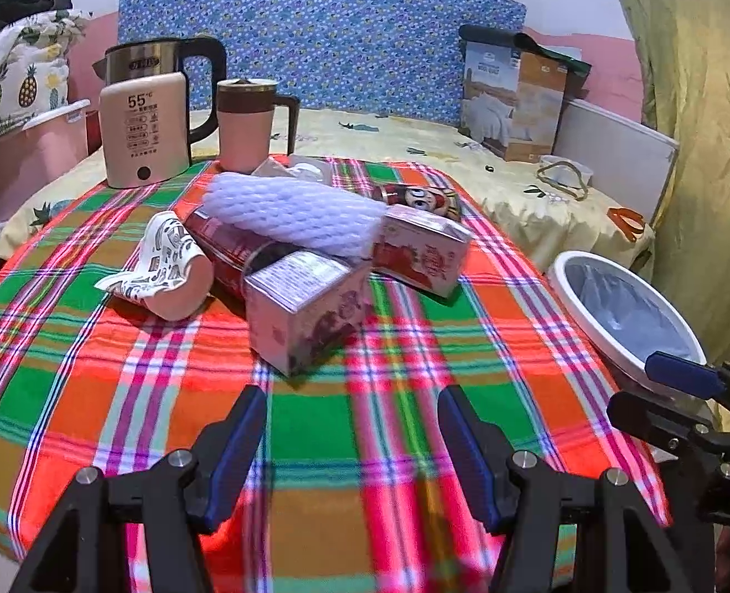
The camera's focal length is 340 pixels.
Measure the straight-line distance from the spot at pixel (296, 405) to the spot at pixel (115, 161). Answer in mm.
It's about 445 millimeters.

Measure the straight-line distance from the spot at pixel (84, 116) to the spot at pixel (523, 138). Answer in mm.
It's about 1747 millimeters.

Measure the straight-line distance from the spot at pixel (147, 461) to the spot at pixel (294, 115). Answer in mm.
It's about 444 millimeters.

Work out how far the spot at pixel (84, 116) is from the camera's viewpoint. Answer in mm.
Approximately 797 millimeters.

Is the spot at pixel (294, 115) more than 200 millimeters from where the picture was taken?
yes

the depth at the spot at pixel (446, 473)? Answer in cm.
It's roughly 15.1 centimeters from the lens.

